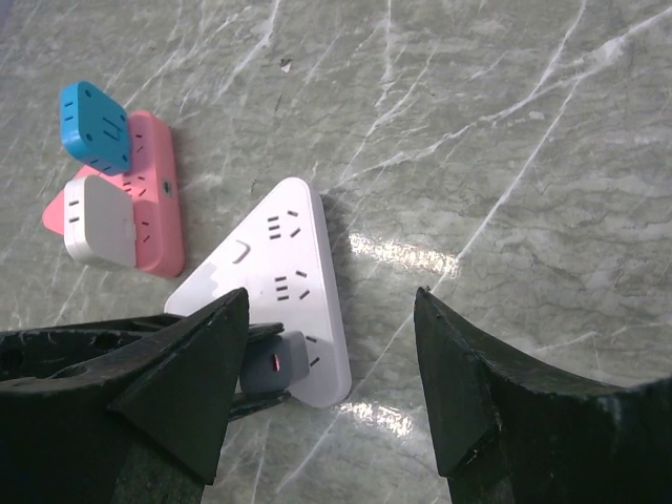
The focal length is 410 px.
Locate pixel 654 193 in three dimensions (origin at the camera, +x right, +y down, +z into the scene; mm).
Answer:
(170, -31, 223)

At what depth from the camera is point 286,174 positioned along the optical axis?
0.325 metres

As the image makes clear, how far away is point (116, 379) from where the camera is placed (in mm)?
70

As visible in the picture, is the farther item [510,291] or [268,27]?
[268,27]

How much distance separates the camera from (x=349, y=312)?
0.925 feet

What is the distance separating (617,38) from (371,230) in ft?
0.621

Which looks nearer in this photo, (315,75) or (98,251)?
(98,251)

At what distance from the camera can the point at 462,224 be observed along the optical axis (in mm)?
262

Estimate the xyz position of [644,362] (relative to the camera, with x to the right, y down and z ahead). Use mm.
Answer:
(155, 58, 211)

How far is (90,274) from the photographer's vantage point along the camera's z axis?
39.7 cm

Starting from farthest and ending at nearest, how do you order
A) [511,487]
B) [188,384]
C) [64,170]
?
[64,170], [188,384], [511,487]

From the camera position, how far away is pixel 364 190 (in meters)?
0.295

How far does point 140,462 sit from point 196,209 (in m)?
0.306

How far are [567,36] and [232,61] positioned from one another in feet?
0.887

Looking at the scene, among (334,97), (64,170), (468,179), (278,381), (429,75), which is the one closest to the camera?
(278,381)

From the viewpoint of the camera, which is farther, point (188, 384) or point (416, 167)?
point (416, 167)

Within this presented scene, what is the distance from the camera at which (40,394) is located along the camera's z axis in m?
0.051

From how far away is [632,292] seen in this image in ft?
0.717

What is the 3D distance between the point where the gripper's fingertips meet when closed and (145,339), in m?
0.066

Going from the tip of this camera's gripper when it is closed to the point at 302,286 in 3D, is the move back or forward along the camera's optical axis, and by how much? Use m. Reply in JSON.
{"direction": "forward", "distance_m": 0.111}

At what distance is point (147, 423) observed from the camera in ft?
0.247

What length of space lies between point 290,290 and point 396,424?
10.6cm

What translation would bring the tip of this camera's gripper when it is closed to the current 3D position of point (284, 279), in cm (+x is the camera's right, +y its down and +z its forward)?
(-3.3, 0.1, 11.6)

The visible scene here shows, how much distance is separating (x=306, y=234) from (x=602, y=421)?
233 millimetres

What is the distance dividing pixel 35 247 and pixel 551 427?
0.533 metres

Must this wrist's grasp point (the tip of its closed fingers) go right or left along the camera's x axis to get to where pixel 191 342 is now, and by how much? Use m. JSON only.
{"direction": "left", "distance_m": 0.030}

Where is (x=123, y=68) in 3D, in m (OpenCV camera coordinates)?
(-0.236, -0.194, 0.438)
